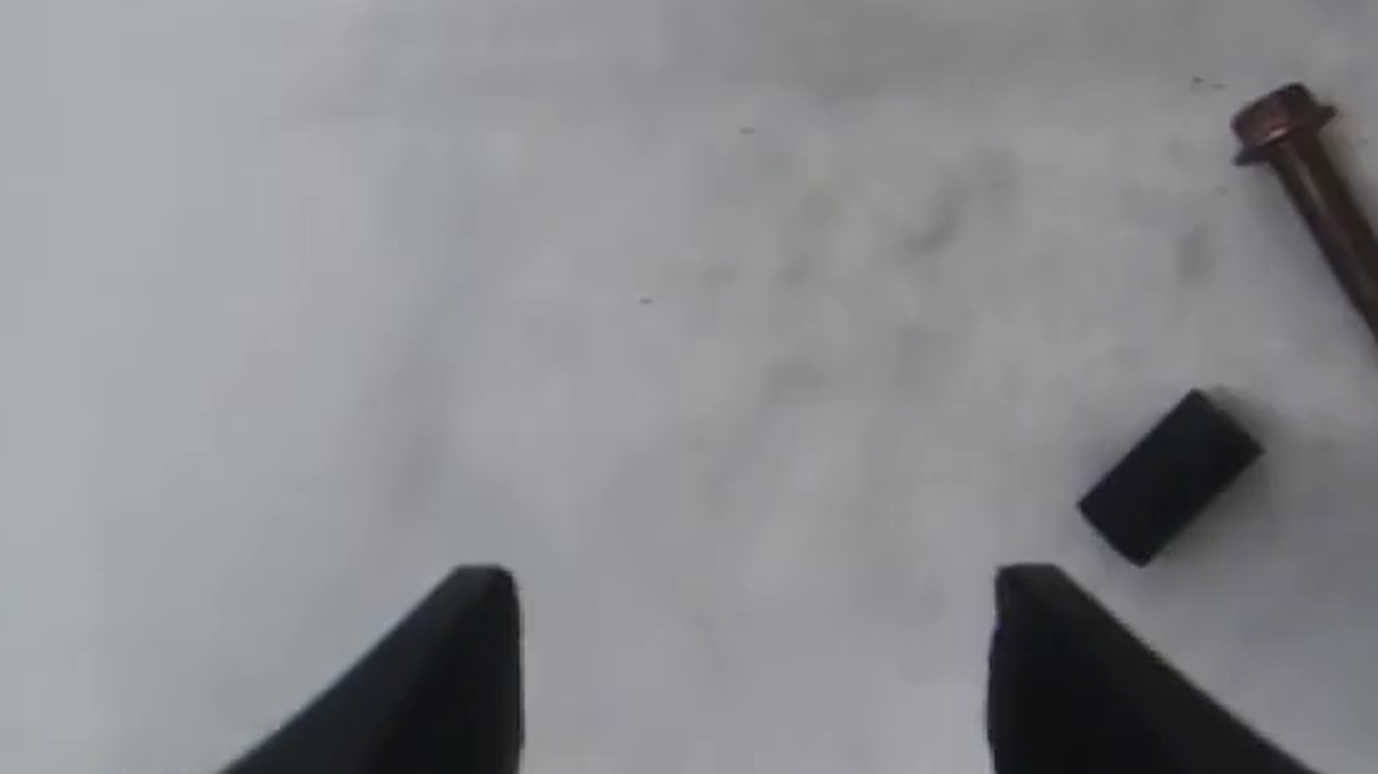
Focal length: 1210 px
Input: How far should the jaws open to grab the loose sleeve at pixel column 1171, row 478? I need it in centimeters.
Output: 1.7 cm.
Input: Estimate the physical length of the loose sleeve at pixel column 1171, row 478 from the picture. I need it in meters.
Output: 0.034 m.
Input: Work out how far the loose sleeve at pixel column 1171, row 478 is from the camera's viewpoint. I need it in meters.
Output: 0.238 m.
